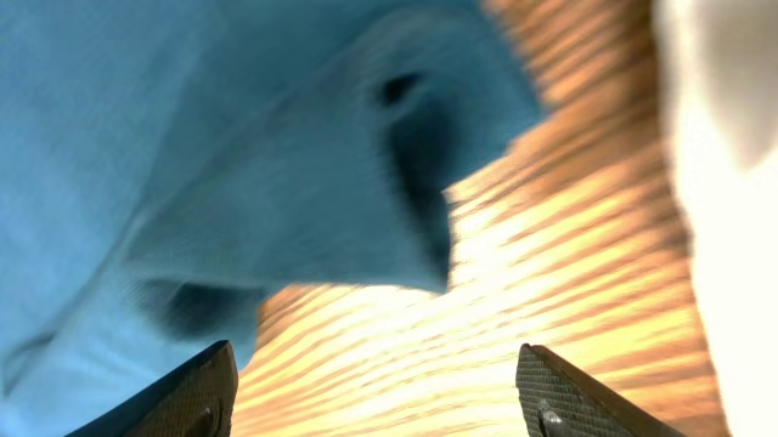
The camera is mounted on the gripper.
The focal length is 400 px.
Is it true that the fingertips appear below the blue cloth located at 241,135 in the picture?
Yes.
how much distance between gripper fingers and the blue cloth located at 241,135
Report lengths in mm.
78 mm.
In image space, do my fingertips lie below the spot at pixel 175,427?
No.
